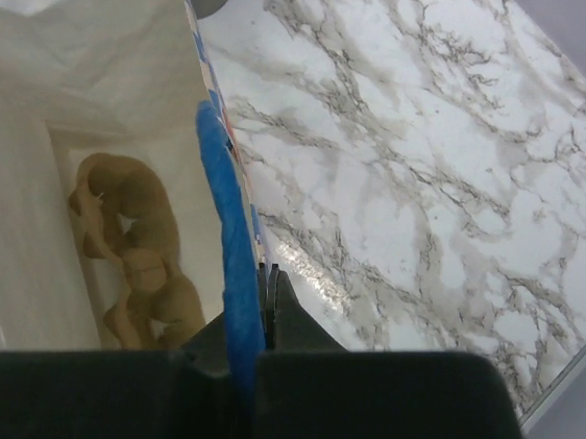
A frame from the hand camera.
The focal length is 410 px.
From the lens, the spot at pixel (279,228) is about 44.0 centimeters away.
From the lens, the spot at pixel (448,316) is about 45.3 centimeters away.
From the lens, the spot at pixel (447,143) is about 46.8 centimeters away.
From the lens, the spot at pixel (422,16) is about 47.5 centimeters away.
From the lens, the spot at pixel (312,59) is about 45.7 centimeters away.
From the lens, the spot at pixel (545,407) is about 46.0 centimeters away.
